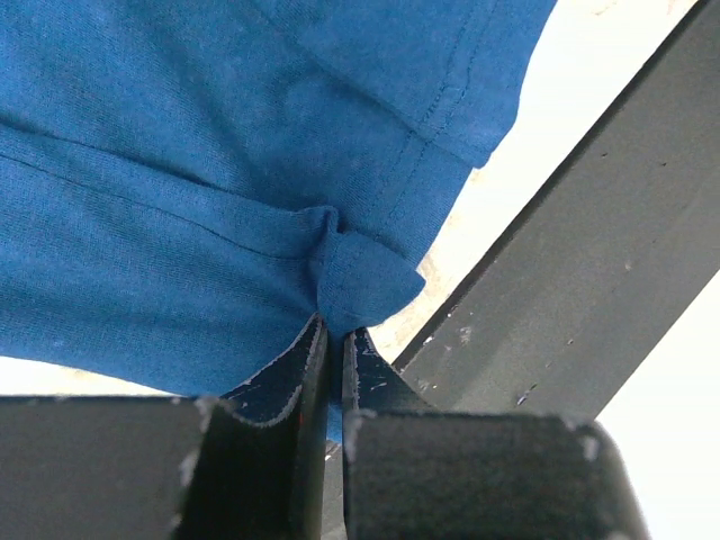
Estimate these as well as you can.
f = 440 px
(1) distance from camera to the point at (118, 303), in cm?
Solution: 13.3 centimeters
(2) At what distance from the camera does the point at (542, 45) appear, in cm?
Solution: 15.5 centimeters
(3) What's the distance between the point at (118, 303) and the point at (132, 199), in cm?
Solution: 3.2 centimeters
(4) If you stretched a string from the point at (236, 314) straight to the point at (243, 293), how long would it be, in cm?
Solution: 0.8 centimeters
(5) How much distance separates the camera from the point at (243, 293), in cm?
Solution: 14.2 centimeters
